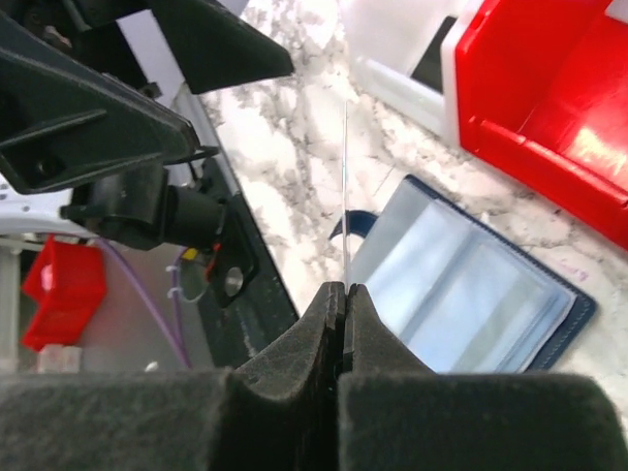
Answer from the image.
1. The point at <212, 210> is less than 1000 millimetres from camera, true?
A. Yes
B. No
A.
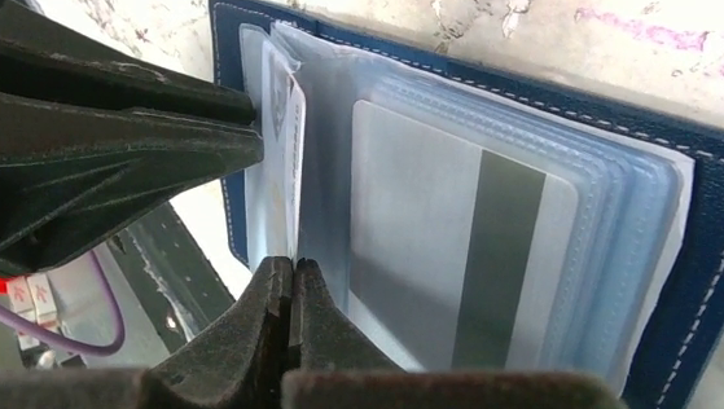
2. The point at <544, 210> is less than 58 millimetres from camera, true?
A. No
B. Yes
A.
